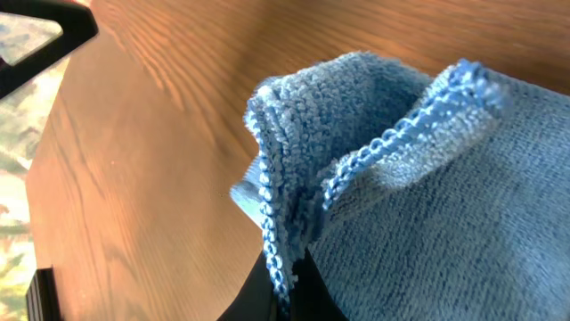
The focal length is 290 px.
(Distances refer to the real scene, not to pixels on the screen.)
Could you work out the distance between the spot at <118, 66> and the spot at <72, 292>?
34.6 cm
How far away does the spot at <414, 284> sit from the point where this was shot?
13.2 cm
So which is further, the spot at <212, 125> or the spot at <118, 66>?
the spot at <118, 66>
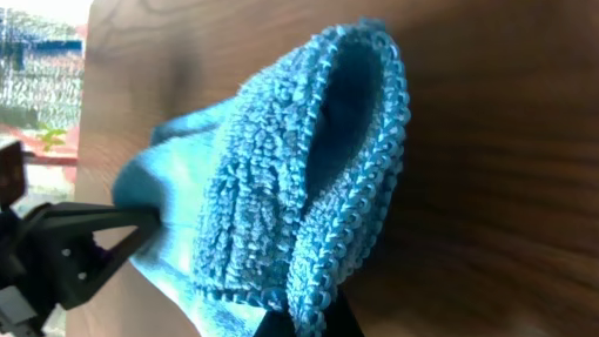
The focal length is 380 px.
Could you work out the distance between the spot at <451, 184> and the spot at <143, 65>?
37.6 cm
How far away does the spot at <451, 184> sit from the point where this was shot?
10.5 cm
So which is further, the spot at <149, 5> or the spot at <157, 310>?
the spot at <149, 5>
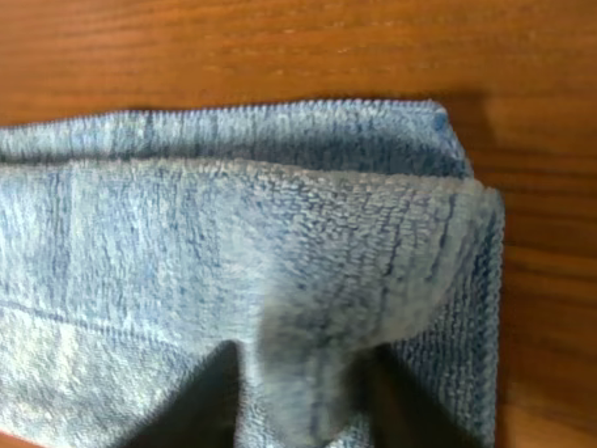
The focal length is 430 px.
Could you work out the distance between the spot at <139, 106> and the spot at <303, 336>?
11.7 cm
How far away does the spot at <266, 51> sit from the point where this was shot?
14.5 cm
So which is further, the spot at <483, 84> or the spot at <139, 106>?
the spot at <139, 106>
